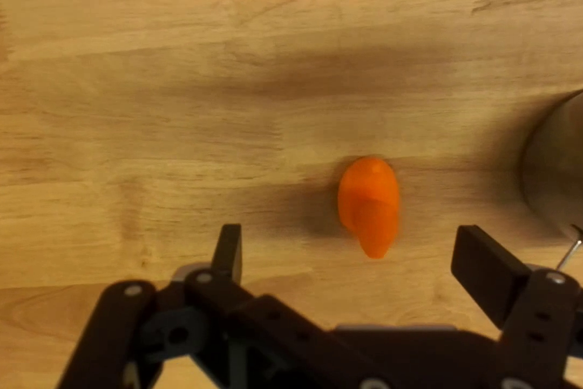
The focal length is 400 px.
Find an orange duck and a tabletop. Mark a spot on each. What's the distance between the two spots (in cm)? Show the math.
Orange duck: pixel (370, 202), depth: about 21.8 cm
Tabletop: pixel (88, 124), depth: about 24.8 cm
Difference in the image plane: about 17.6 cm
Depth difference = 24.8 - 21.8 = 3.0 cm
Distance = sqrt(difference in the image plane^2 + depth difference^2) = sqrt(17.6^2 + 3.0^2) = 17.9 cm
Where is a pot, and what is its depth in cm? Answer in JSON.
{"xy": [560, 168], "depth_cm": 19.9}
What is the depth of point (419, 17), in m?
0.218
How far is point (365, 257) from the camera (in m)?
0.266
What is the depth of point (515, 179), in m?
0.243
